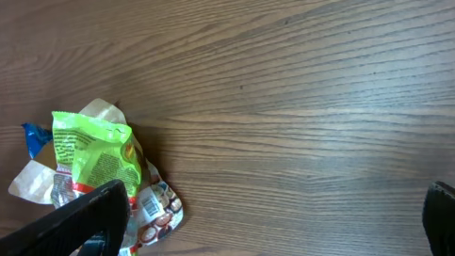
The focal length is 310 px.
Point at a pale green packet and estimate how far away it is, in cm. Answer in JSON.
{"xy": [95, 152], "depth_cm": 35.4}
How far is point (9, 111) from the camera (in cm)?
55.8
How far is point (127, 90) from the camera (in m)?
0.453
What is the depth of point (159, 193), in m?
0.395
